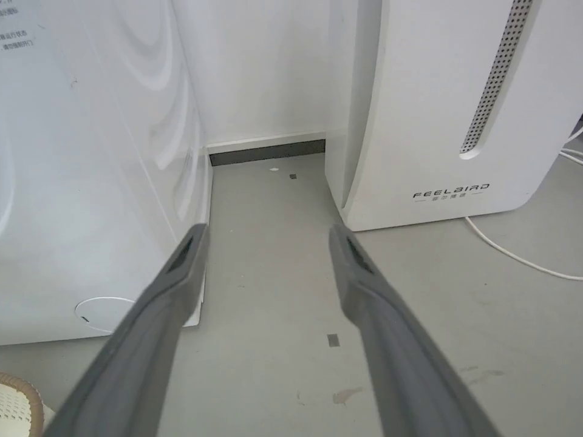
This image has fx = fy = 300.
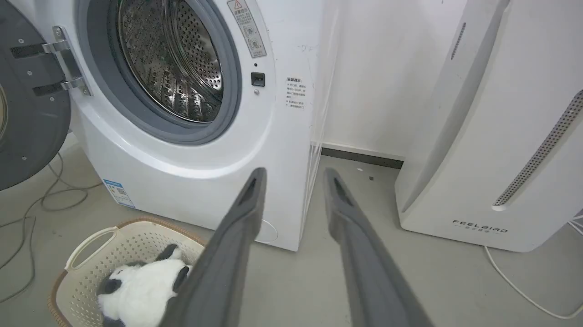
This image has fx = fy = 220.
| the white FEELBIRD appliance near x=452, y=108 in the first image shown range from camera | 0.450 meters |
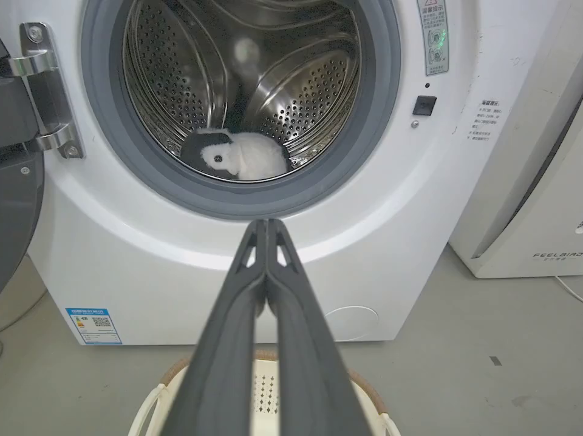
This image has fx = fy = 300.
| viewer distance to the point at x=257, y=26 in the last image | 0.589 meters |
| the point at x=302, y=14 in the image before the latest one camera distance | 0.284 meters |
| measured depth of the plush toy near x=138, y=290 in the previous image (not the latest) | 0.429 meters |
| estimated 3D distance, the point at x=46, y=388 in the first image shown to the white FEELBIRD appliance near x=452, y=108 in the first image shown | 0.753 meters |
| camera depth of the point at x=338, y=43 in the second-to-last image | 0.711 meters |
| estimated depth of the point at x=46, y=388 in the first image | 0.430 meters |
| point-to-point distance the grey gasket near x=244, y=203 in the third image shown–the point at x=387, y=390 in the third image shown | 0.438 meters |
